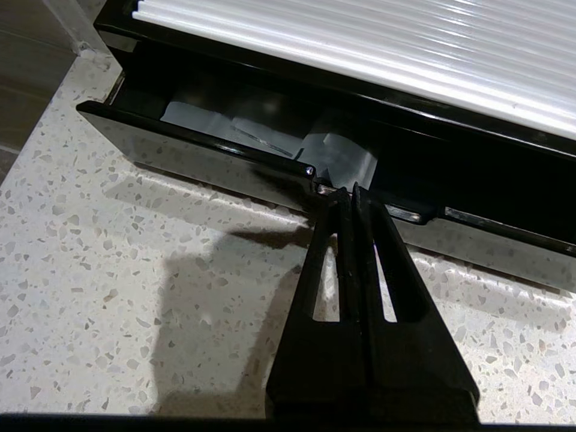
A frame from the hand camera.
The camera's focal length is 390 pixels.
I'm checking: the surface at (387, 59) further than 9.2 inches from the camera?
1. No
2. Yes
1. No

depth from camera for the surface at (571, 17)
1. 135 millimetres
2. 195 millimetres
1. 135 millimetres

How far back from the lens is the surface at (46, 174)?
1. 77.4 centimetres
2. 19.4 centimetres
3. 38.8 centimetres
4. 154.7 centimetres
2. 19.4 centimetres

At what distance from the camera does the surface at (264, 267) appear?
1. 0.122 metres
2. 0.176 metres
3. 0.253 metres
2. 0.176 metres

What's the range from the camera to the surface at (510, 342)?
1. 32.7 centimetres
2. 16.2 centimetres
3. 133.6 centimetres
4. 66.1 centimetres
2. 16.2 centimetres

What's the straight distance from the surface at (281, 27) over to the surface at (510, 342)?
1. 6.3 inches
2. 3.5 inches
1. 6.3 inches

